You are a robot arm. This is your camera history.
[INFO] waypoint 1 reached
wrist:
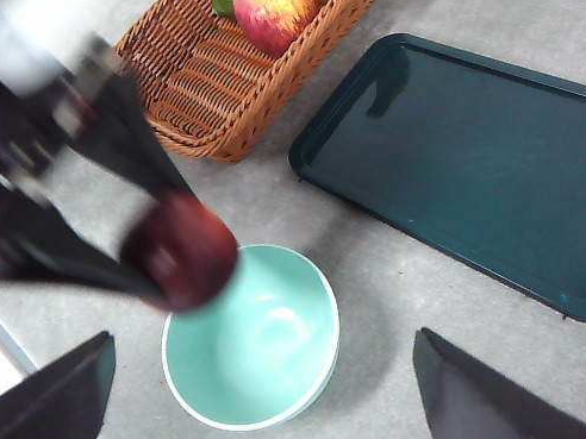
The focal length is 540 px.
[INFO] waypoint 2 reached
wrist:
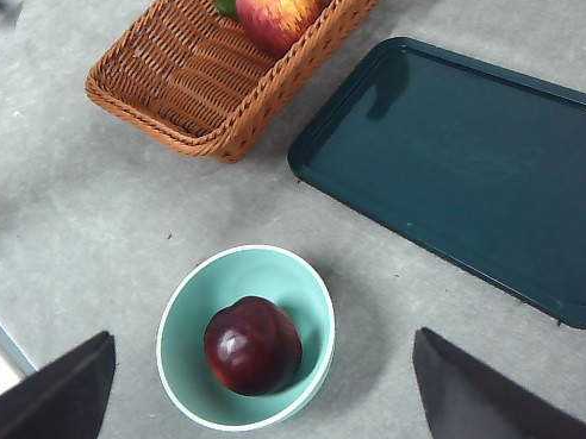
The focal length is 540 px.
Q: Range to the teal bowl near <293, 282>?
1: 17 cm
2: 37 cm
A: 2
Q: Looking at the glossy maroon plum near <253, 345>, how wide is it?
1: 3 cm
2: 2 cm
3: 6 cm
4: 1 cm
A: 3
